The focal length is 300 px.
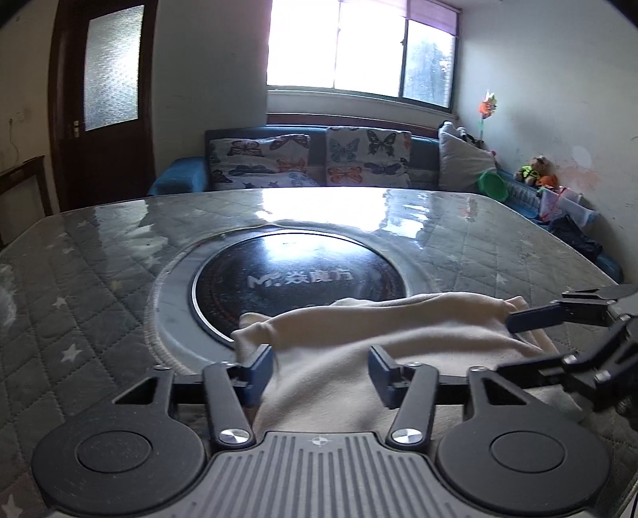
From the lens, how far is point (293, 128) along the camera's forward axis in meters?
1.739

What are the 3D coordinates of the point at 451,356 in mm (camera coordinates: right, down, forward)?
(97, 57, 198)

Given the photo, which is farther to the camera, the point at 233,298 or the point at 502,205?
the point at 502,205

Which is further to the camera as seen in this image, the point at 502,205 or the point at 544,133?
the point at 544,133

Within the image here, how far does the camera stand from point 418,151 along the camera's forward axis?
1978 mm

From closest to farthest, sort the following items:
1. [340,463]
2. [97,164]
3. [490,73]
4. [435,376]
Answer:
1. [340,463]
2. [435,376]
3. [97,164]
4. [490,73]

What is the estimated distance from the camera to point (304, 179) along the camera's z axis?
1.675m

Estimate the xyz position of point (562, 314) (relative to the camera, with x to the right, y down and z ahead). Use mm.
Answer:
(204, 29, 186)

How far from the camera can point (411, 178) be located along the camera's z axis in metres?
2.040

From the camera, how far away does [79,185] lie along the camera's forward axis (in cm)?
166.5

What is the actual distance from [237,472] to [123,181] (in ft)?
7.919

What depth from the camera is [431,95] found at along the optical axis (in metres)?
2.585

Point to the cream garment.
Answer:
(382,339)

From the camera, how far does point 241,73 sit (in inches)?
60.40

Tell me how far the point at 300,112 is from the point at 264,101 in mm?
681

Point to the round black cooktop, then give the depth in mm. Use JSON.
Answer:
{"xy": [302, 279], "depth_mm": 315}

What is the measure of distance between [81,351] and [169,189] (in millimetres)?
1080

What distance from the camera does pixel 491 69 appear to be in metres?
1.954

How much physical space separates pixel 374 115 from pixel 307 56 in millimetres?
864

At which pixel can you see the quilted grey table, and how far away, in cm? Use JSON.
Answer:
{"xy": [79, 287], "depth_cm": 26.2}
